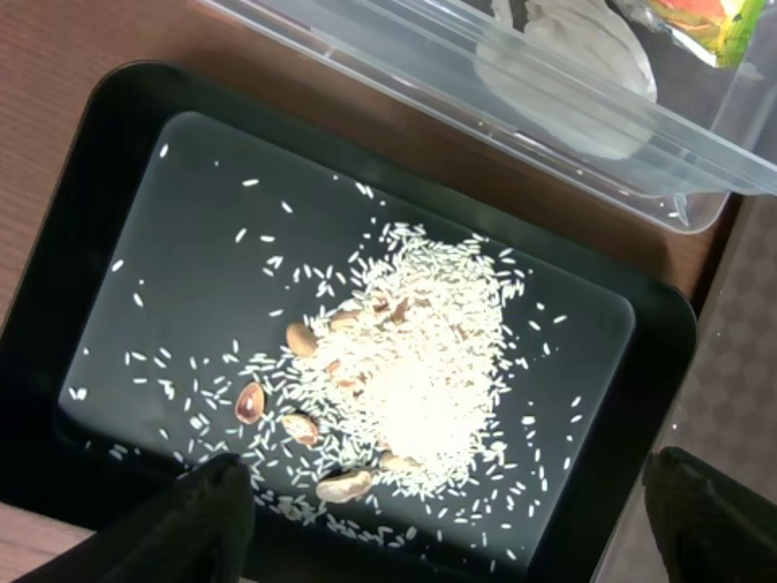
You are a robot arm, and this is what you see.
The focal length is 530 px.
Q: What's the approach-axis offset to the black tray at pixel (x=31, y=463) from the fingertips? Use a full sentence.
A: In the pointing direction, the distance still to close between the jaws and the black tray at pixel (x=31, y=463) is 103mm.
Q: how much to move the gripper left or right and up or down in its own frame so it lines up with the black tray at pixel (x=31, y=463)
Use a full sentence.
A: The sideways and vertical offset from the gripper's axis to the black tray at pixel (x=31, y=463) is 183mm left and 98mm down.
